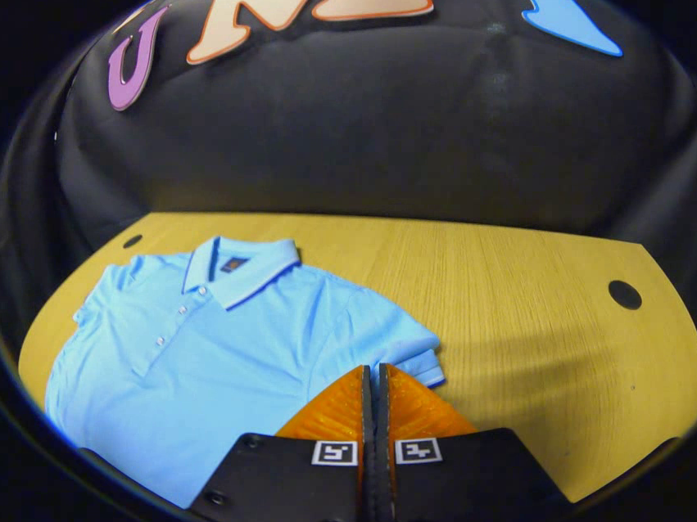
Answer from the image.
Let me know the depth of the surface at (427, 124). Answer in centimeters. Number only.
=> 26.6
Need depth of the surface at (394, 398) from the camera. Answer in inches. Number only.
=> 4.0
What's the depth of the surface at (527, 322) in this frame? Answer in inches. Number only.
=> 7.4
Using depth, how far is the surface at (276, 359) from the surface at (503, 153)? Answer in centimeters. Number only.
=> 35.8
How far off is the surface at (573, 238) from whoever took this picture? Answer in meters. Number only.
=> 0.267
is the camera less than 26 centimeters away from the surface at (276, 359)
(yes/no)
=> yes
